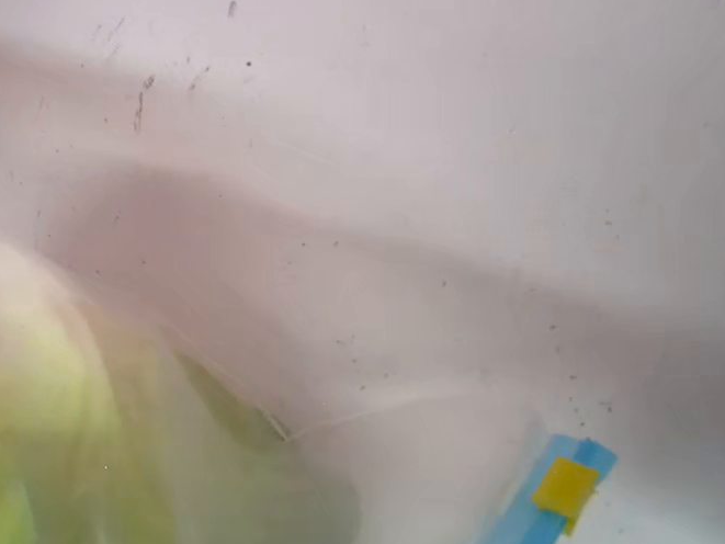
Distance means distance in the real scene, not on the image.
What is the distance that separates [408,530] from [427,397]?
0.125ft

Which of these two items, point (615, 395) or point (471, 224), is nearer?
point (615, 395)

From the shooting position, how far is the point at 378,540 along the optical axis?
223mm

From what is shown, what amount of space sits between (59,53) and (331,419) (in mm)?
217

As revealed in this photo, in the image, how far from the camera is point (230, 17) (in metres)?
0.312

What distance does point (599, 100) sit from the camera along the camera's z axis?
254 mm

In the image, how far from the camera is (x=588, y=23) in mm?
264

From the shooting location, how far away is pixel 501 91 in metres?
0.264

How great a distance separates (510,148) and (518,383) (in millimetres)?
70

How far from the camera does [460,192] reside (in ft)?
0.839

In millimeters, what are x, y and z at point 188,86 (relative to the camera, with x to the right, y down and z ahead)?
(-73, -70, 307)

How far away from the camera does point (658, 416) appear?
217 mm

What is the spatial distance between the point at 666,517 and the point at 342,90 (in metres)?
0.165

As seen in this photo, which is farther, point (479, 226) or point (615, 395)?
point (479, 226)

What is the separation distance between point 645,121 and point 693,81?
15mm

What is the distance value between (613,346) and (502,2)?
11.4 centimetres

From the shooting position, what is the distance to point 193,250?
0.279m

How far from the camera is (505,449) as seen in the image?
0.224m

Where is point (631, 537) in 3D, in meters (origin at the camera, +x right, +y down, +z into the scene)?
(0.068, 0.066, 0.208)

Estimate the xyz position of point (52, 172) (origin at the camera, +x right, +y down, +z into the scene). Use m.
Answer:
(-0.139, -0.042, 0.317)
